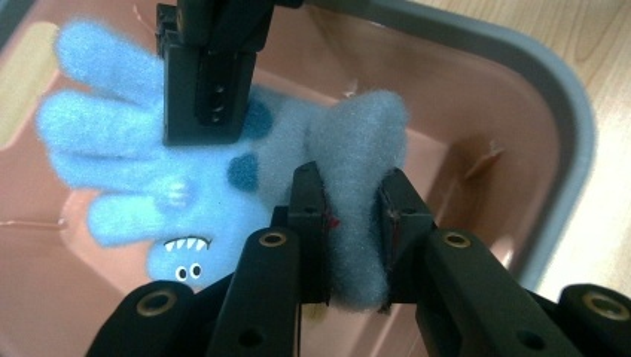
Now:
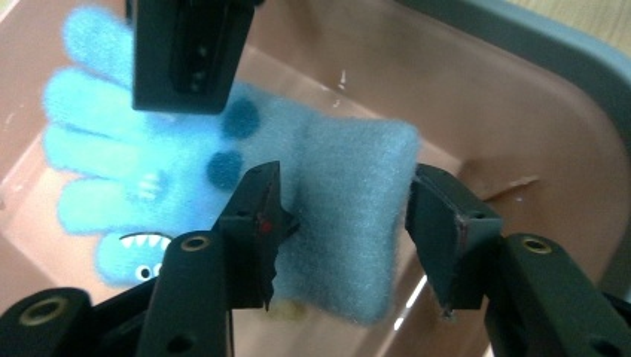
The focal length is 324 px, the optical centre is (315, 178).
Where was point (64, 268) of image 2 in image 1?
[119, 272]
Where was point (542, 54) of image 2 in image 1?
[475, 48]
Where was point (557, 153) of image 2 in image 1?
[510, 126]
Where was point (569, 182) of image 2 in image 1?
[521, 149]
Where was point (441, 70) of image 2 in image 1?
[407, 69]
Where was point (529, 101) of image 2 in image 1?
[479, 86]
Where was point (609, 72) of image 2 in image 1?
[523, 56]
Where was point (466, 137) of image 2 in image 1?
[444, 123]
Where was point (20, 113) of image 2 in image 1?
hidden
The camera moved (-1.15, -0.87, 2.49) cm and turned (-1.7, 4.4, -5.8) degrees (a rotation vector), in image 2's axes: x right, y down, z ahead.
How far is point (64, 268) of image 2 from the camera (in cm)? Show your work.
Same point in image 1: (119, 272)
Lens distortion: small
Corrected for the turn = (119, 272) rotated by (1.7, -4.4, 5.8) degrees = (76, 244)
Disparity in y = 244 − 268 = -24 px
Pixels from centre = 244 − 178 = 66 px
Depth = (focal length × move down − pixels from centre × move ahead) / disparity = (324 × (-0.87) − 66 × 2.49) / (-24) = (-281.88 − 164.34) / (-24) = -446.22 / (-24) = 18.6 cm
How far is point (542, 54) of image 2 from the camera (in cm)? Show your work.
Same point in image 1: (475, 48)
Lens distortion: small
Corrected for the turn = (475, 48) rotated by (1.7, -4.4, 5.8) degrees = (459, 57)
Disparity in x = 459 − 542 = -83 px
Pixels from centre = 459 − 315 = 144 px
Depth = (focal length × move right − pixels from centre × move ahead) / disparity = (324 × (-1.15) − 144 × 2.49) / (-83) = (-372.6 − 358.56) / (-83) = -731.16 / (-83) = 8.8 cm
